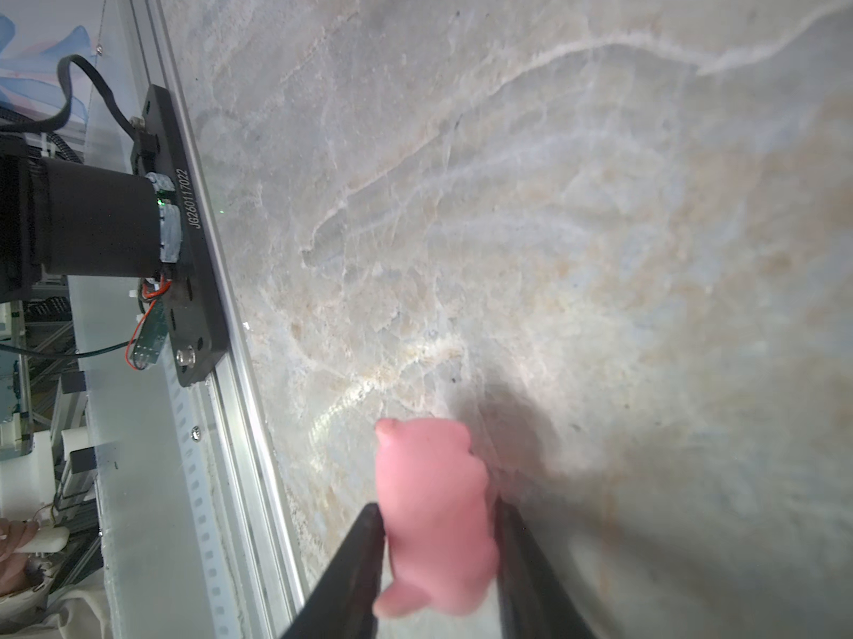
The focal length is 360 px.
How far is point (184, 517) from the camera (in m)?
0.273
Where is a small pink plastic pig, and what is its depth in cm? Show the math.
Pixel: (431, 480)
Edges: (383, 517), (488, 519)
Apparent size = √((488 − 383)² + (519 − 517)²) = 105 px
Real size ≈ 2.5 cm
Distance from the camera = focal length × real size ÷ apparent size = 360 × 2.5 ÷ 105 = 8.6 cm
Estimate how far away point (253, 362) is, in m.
0.195
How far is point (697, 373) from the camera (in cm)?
7.1
